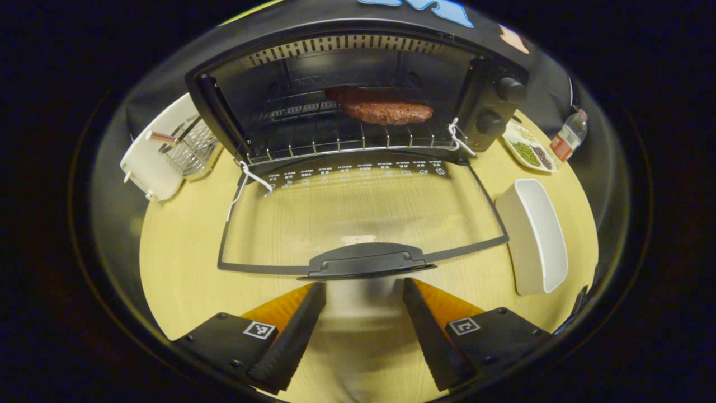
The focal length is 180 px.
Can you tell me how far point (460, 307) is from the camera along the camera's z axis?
8.2 centimetres

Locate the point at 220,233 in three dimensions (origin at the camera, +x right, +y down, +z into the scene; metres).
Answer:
(-0.179, 0.040, 0.178)

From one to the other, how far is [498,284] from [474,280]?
3.8 cm

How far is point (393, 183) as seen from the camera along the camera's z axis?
19.8 cm

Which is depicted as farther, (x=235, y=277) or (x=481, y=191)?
(x=481, y=191)

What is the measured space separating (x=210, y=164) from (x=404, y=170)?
1.049ft

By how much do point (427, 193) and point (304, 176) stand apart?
0.482 ft

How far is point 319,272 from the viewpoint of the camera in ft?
0.484

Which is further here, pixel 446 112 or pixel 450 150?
pixel 450 150

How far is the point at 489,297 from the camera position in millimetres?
127

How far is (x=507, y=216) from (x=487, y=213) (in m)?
0.028

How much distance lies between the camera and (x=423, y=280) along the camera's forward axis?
146 millimetres

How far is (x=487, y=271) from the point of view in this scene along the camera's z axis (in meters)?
0.142

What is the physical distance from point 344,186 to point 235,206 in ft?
0.484

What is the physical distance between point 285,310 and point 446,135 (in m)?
0.242

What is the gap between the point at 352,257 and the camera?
0.506ft

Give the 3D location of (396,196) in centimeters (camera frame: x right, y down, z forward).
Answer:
(4.0, -1.1, 19.0)

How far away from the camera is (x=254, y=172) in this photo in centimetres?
19.8

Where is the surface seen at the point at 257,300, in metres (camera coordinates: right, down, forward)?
(-0.105, 0.112, 0.139)

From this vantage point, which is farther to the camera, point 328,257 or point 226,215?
point 226,215

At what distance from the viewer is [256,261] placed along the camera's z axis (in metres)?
0.159
